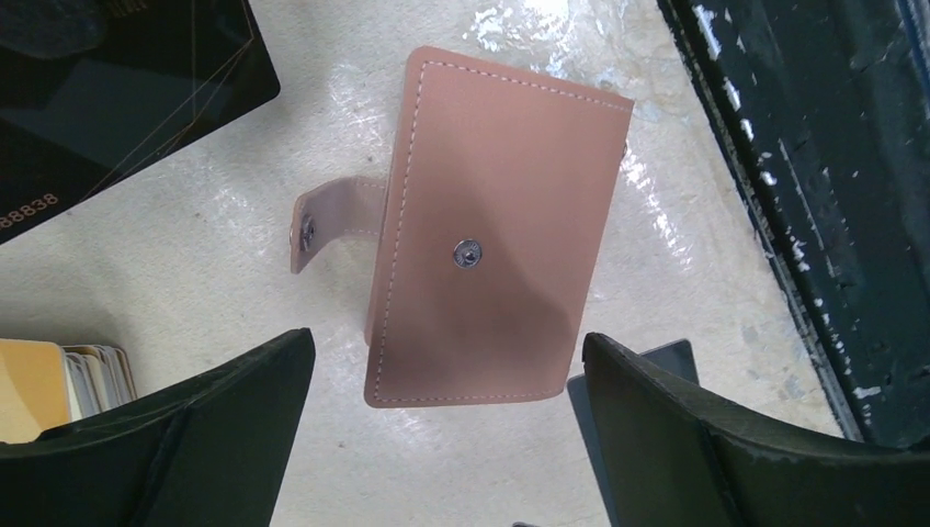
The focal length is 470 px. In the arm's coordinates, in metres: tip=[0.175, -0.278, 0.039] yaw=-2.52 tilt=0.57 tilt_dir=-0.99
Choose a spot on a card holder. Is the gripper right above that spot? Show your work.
Card holder: pixel (486, 216)
Going straight down, the gripper lands at: (447, 344)
Gap right in the image: about 0.012 m
Gap up in the image: about 0.041 m
Image right, in the arm's axes = (cos(yaw), sin(yaw)) = (cos(-2.52), sin(-2.52)) = (-0.813, -0.582)
Image up, in the arm's axes = (-sin(yaw), cos(yaw)) = (0.582, -0.813)
Move = gap right * image right + gap up * image up = 0.012 * (-0.813, -0.582) + 0.041 * (0.582, -0.813) = (0.014, -0.040) m
Goal = tip + move = (0.175, -0.278) + (0.014, -0.040) = (0.189, -0.318) m
Length of the move = sqrt(0.014^2 + (-0.040)^2) = 0.042 m
Lined up (within 0.02 m)? 0.042 >= 0.02, so no
